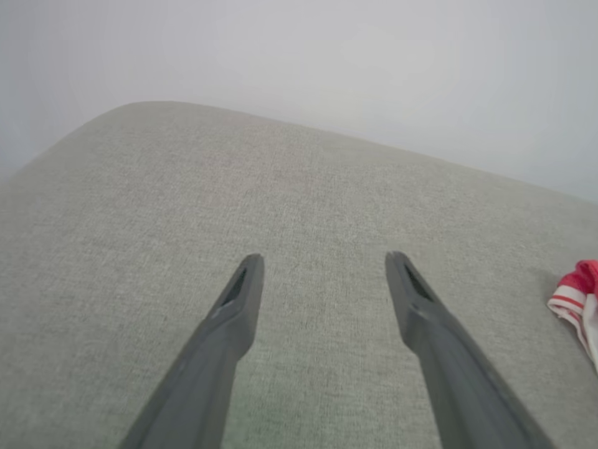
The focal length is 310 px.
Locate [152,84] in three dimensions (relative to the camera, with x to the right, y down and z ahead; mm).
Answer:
(-234, -224, 492)

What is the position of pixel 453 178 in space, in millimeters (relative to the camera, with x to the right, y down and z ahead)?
(163, -49, 311)

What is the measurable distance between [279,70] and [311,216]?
1.043ft

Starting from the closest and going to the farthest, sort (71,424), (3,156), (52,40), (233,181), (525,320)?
(71,424)
(525,320)
(233,181)
(52,40)
(3,156)

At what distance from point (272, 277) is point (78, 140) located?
23.6cm

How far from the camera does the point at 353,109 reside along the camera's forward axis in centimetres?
48.7

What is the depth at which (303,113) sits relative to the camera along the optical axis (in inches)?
19.56

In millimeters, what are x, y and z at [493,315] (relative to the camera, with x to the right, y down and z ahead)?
(129, 61, 195)

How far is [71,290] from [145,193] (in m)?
0.090

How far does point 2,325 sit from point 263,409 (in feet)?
0.466

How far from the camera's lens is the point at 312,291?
0.195 m

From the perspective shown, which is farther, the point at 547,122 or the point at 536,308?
the point at 547,122

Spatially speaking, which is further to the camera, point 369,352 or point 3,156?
point 3,156

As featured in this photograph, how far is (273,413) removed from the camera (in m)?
0.149

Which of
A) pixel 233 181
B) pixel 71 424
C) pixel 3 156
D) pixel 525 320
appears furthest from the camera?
pixel 3 156

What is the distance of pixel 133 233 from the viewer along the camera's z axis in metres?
0.214

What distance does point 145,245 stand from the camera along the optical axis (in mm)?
208

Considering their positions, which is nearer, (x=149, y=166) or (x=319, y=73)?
(x=149, y=166)

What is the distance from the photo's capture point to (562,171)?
20.20 inches

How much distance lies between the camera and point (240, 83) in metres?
0.478

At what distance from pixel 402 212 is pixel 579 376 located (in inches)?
6.32

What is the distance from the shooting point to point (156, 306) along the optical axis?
0.588ft

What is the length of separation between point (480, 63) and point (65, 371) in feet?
1.833
